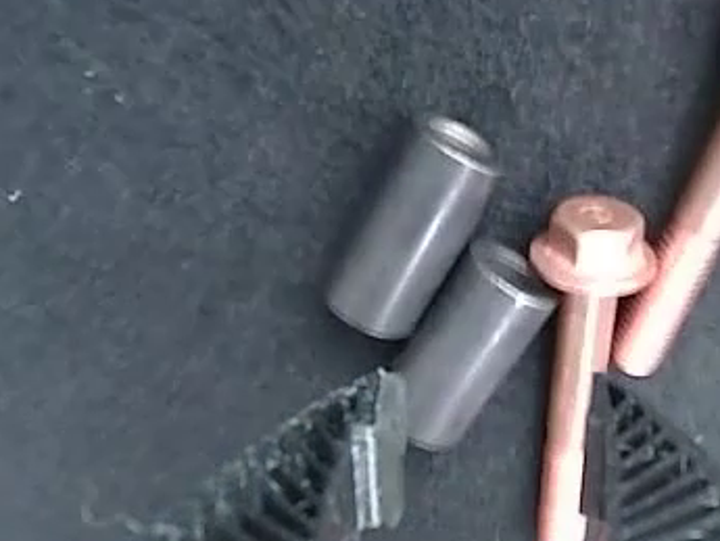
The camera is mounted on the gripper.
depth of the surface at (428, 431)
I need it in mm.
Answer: Around 171 millimeters.
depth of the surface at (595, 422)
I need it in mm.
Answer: Around 113 millimeters.
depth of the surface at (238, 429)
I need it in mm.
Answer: Around 196 millimeters.
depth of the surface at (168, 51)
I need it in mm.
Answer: Around 165 millimeters.
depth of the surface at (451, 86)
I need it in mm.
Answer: Around 161 millimeters.
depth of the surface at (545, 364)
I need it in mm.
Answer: Around 182 millimeters.
